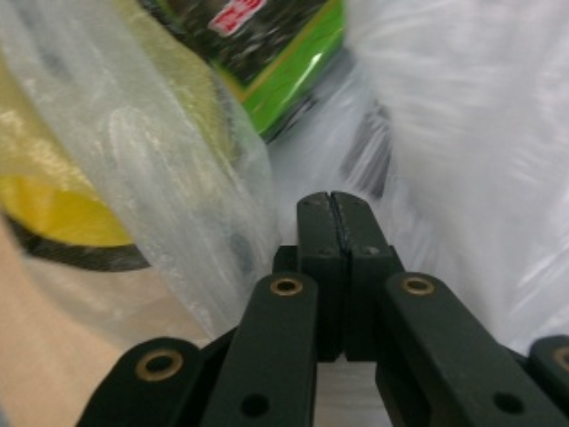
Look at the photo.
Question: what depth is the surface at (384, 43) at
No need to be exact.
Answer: 0.14 meters

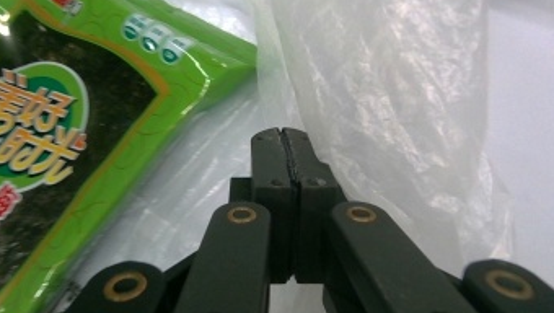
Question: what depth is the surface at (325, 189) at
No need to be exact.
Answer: 0.08 meters

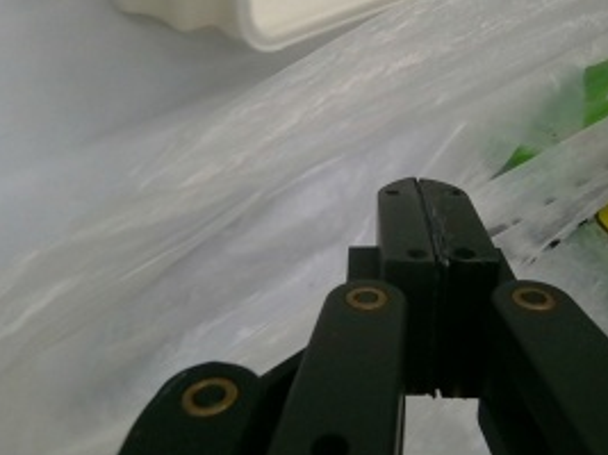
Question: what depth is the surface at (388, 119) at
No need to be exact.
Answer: 0.20 meters

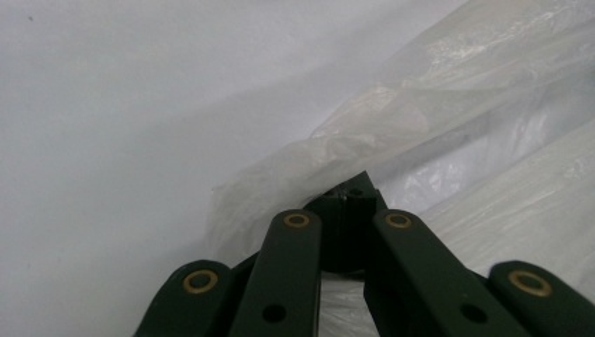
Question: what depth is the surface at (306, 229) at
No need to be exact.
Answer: 0.07 meters

